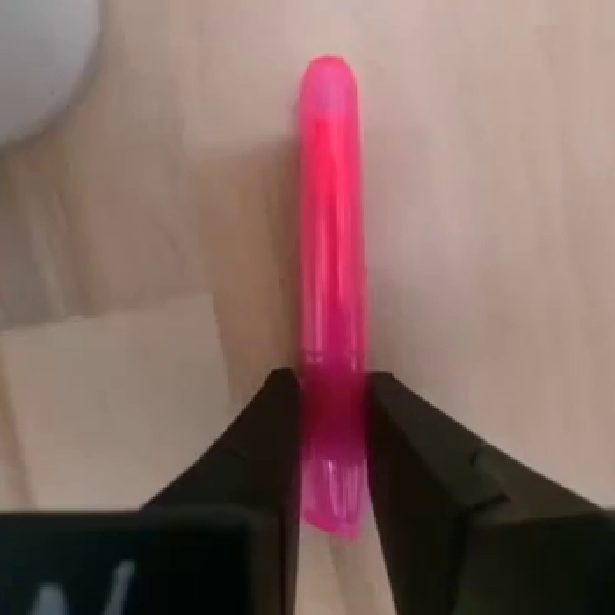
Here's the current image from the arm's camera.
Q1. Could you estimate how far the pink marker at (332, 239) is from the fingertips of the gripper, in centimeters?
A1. I'd put it at 3.2 centimeters.

